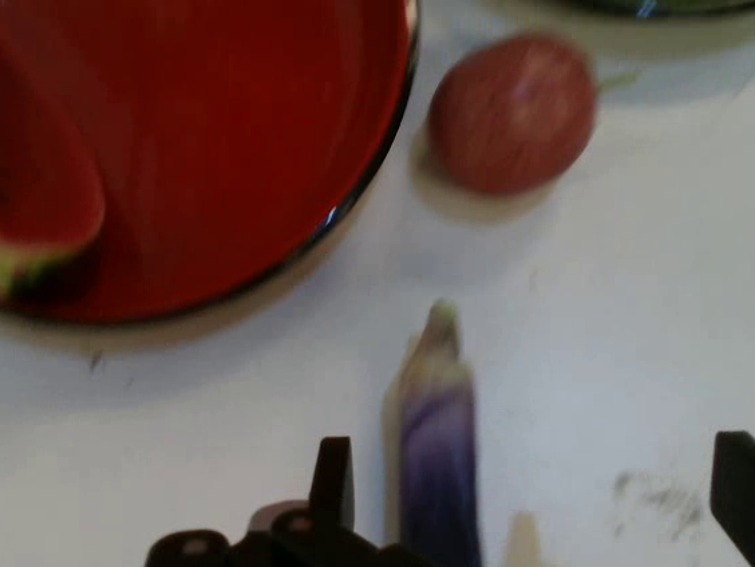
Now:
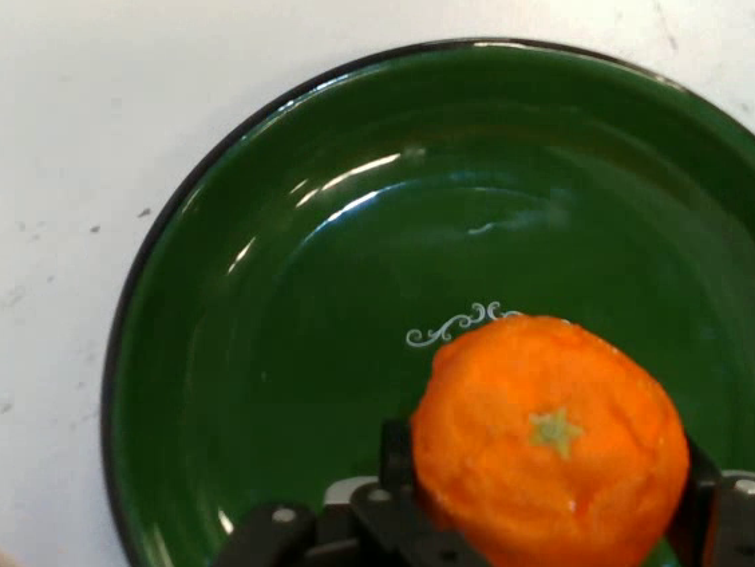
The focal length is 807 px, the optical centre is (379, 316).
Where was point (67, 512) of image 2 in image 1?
out of view
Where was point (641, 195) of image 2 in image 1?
out of view
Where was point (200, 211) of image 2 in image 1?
out of view
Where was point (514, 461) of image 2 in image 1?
out of view
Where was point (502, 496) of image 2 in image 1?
out of view
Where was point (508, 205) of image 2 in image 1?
out of view
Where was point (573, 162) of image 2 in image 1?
out of view
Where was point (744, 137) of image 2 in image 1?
out of view
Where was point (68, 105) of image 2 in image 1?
out of view
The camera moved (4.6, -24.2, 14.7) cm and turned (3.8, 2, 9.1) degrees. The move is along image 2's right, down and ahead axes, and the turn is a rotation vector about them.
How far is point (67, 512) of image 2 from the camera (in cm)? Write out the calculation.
Same point in image 1: out of view, so can't triangulate
Depth: about 25.9 cm
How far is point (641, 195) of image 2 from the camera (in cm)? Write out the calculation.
Same point in image 1: out of view, so can't triangulate
Depth: about 27.2 cm
